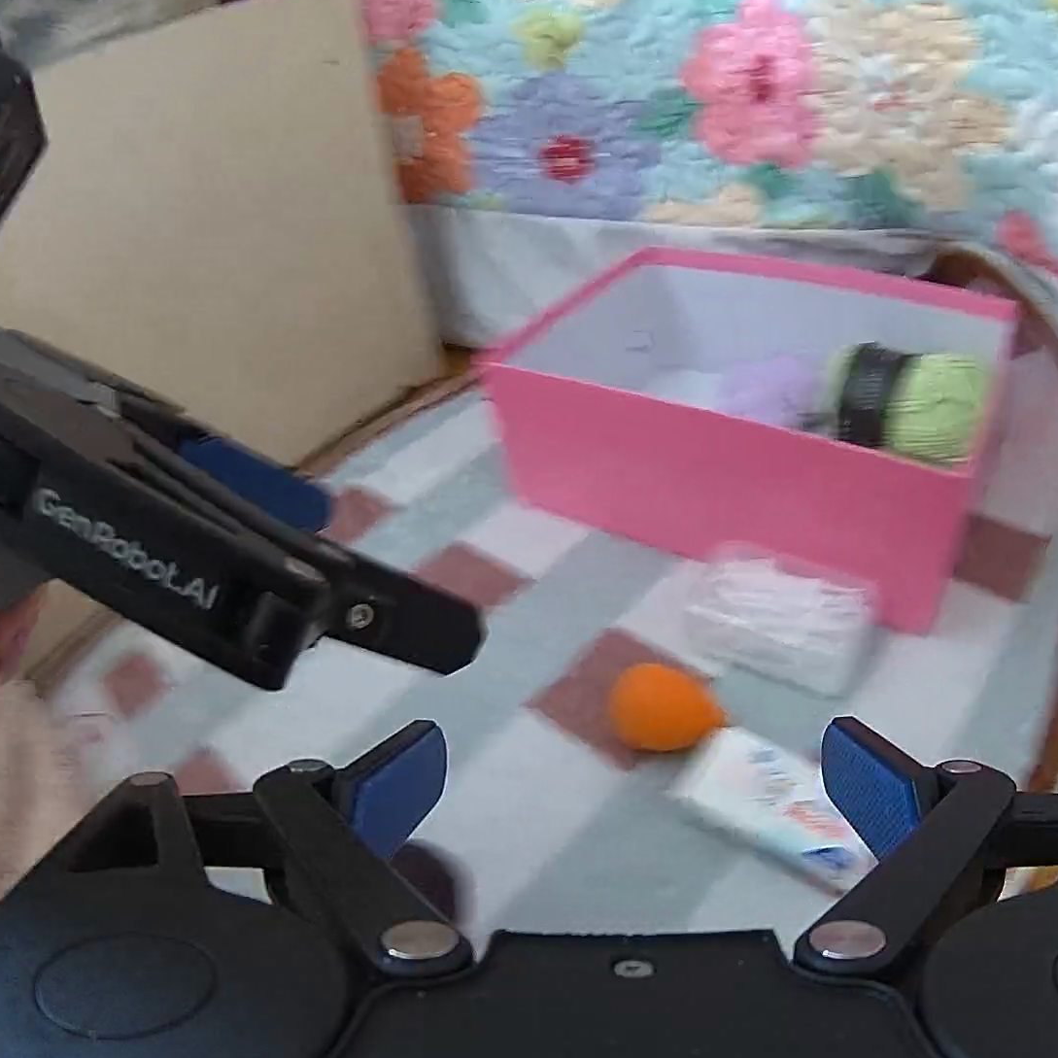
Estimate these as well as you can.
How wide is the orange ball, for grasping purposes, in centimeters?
4.4 cm
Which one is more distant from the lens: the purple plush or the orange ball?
the purple plush
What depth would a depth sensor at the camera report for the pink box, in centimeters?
39.1 cm
